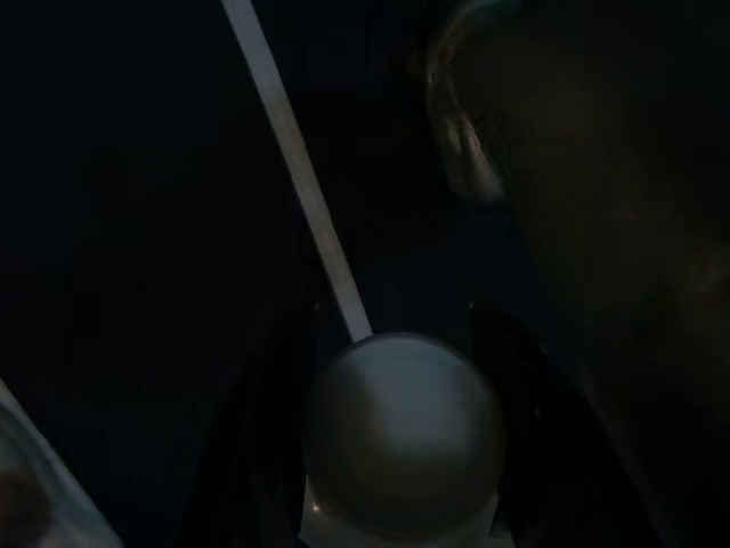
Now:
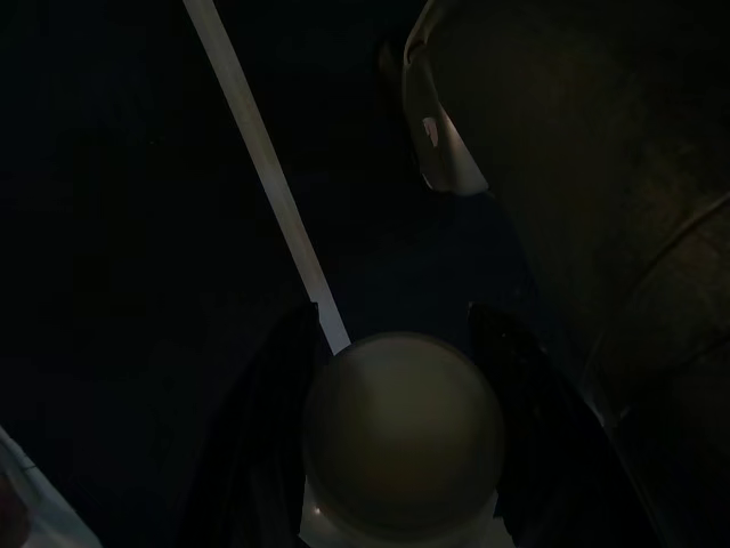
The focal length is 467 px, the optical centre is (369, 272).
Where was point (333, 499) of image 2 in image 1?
on the gripper
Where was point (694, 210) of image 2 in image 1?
moved
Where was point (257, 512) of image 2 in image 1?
on the gripper
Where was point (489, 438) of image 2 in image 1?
on the gripper
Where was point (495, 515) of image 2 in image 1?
on the gripper
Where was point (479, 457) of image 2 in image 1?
on the gripper
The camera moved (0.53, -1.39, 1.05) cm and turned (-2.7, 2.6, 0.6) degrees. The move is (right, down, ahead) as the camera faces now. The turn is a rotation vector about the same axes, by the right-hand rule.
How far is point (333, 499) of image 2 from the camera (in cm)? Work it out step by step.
In image 1: it moves with the camera, so can't triangulate
Depth: about 7.5 cm
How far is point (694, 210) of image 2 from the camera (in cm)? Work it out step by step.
In image 1: it moved, so can't triangulate
Depth: about 7.3 cm
